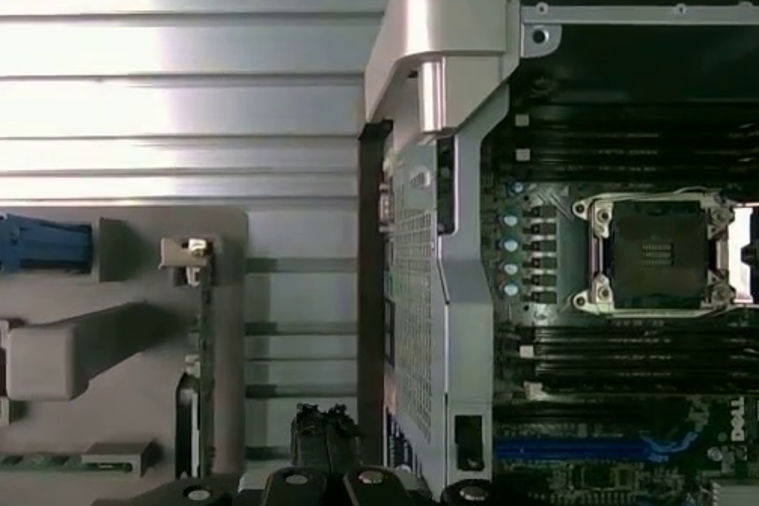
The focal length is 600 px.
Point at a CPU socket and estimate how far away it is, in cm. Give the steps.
Location: (660, 244)
Opposite edges: (591, 254), (726, 254)
Apparent size = 726 - 591 = 135 px
True size ~ 8.0 cm
Distance = focal length * true size / apparent size = 600 * 8.0 / 135 = 35.6 cm
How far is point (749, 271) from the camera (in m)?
0.343
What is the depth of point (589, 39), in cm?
22.5
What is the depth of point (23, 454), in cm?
37.0
